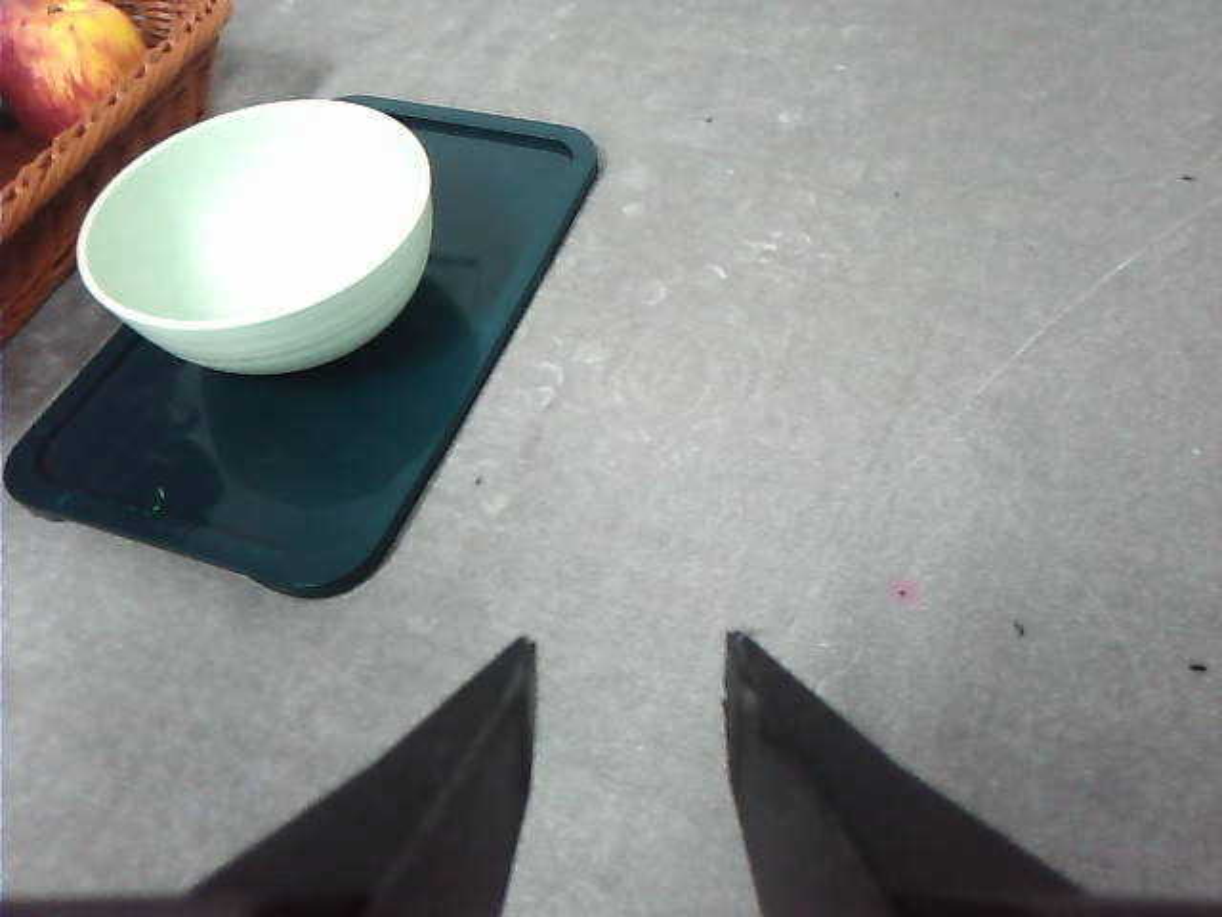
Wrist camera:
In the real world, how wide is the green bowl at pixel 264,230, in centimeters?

The green bowl at pixel 264,230: about 13.0 centimeters.

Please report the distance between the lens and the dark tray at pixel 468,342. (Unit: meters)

Close to 0.362 meters.

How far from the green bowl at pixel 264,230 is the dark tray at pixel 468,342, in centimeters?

Straight line: 11.0 centimeters.

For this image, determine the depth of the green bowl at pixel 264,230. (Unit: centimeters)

The depth is 38.4 centimeters.

